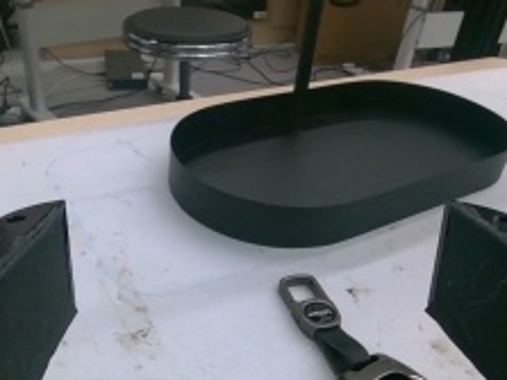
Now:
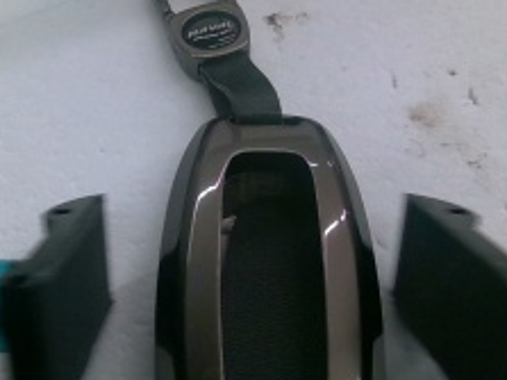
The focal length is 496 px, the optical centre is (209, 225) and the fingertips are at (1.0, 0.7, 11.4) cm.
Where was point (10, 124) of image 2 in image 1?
[222, 335]
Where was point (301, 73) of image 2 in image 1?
[370, 320]
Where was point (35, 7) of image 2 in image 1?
[221, 275]
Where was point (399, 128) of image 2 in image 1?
[427, 352]
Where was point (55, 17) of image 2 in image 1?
[233, 281]
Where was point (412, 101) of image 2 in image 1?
[431, 338]
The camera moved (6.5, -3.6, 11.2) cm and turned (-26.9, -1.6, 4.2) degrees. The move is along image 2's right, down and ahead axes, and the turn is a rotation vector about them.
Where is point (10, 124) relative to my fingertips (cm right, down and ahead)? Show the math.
Match in image 1: (222, 335)
Lens distortion: small
Corrected for the turn = (222, 335) rotated by (26.9, 1.6, -4.2) degrees = (236, 96)
Shift in x = 236 - 10 = 226 px
Pixels from centre = 236 - 209 = 27 px
Depth = (focal length * move right - pixels from centre * move ahead) / shift = (496 * 6.5 - 27 * 11.2) / 226 = (3224 - 302.4) / 226 = 2921.6 / 226 = 12.9 cm
Right of the camera = (x - centre x) * depth / focal length = (10 - 209) * 12.9 / 496 = -5.2 cm
Down from the camera = (y - centre y) * depth / focal length = (124 - 225) * 12.9 / 496 = -2.6 cm
Offset = (right, down, depth) - fingertips = (-5.2, -2.6, 12.9) - (1.0, 0.7, 11.4) = (-6.2, -3.3, 1.5) cm
Would closing now pinch that exact spot? no
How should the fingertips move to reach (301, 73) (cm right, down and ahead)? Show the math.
Match in image 1: (370, 320)
Lens distortion: small
Corrected for the turn = (370, 320) rotated by (26.9, 1.6, -4.2) degrees = (388, 69)
Shift in x = 388 - 301 = 87 px
Pixels from centre = 388 - 209 = 179 px
Depth = (focal length * move right - pixels from centre * move ahead) / shift = (496 * 6.5 - 179 * 11.2) / 87 = (3224 - 2004.8) / 87 = 1219.2 / 87 = 14.0 cm
Right of the camera = (x - centre x) * depth / focal length = (301 - 209) * 14.0 / 496 = 2.6 cm
Down from the camera = (y - centre y) * depth / focal length = (73 - 225) * 14.0 / 496 = -4.3 cm
Offset = (right, down, depth) - fingertips = (2.6, -4.3, 14.0) - (1.0, 0.7, 11.4) = (1.6, -5.0, 2.6) cm
Would closing now pinch that exact spot? no
